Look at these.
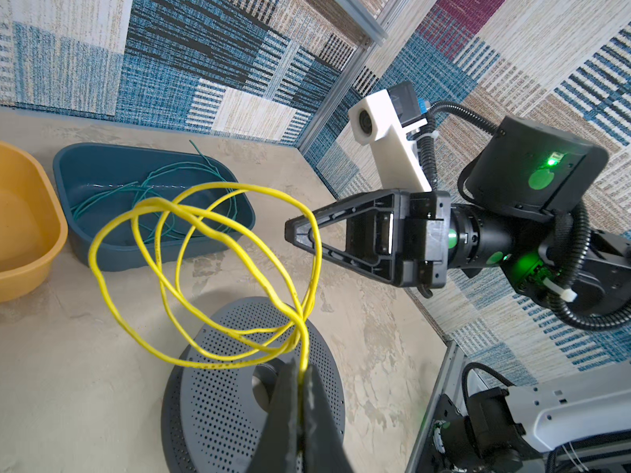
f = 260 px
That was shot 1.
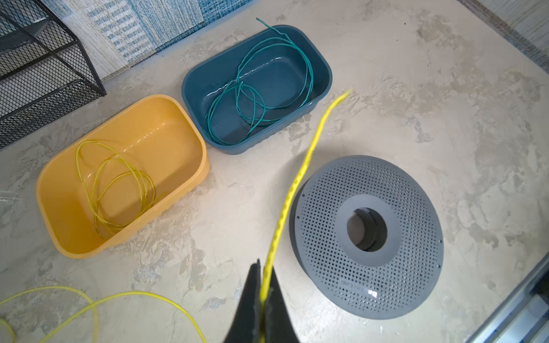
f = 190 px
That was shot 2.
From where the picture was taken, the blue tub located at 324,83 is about 0.342m away.
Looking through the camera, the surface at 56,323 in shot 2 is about 0.299m away.
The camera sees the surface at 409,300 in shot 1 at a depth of 0.745m.
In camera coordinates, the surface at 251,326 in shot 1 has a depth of 0.320m.
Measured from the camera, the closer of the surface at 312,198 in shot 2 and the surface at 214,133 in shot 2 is the surface at 312,198 in shot 2.
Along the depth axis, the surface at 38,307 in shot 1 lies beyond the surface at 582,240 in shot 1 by 0.040m.
